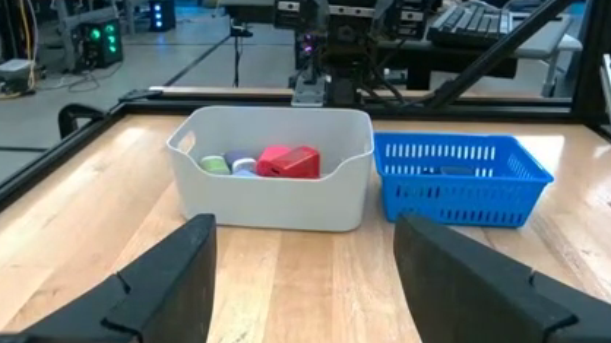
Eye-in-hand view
The distance from the fingertips to the blue tray seen at (x=468, y=180) is 0.356 metres.
